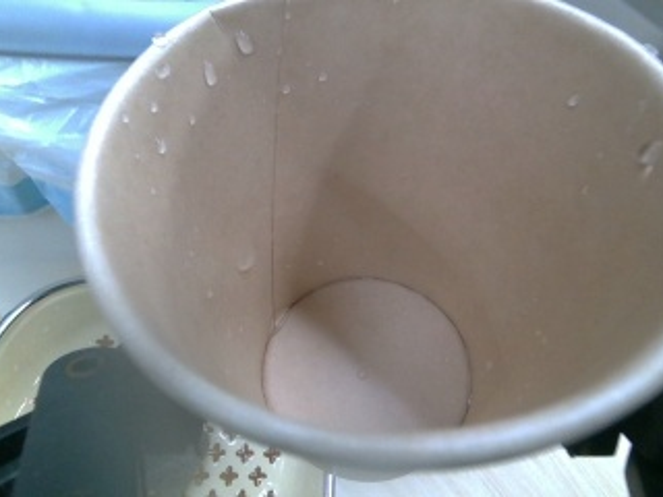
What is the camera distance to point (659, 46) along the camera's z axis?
1251mm

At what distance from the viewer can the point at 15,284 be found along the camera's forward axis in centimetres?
21.5

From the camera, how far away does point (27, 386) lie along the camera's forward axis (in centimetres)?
19.0

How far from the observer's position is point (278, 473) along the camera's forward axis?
0.657ft

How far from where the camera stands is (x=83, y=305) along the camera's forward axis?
0.664ft

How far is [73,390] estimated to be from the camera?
62 mm

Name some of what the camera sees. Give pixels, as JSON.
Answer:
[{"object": "brown paper cup", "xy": [400, 208]}]
